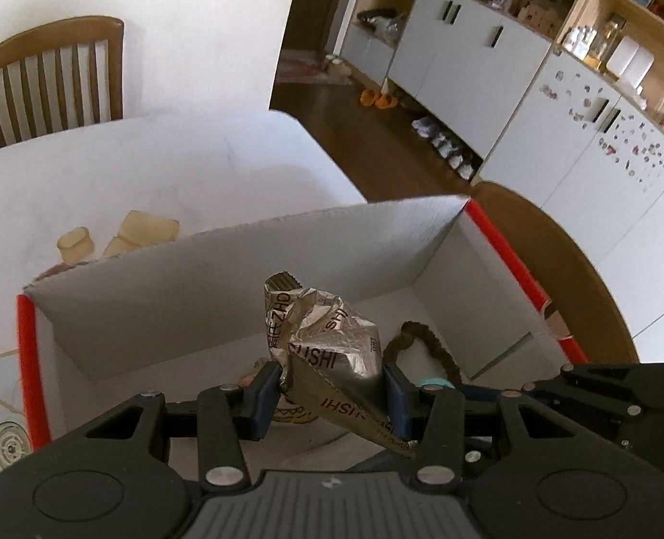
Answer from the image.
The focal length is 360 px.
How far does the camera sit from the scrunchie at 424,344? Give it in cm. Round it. about 28 cm
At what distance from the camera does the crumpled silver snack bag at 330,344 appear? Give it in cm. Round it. about 13 cm
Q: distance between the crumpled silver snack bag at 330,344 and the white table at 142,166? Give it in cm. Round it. about 31 cm
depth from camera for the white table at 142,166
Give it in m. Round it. about 0.33 m
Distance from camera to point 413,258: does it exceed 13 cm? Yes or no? yes
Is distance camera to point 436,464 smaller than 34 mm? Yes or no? no
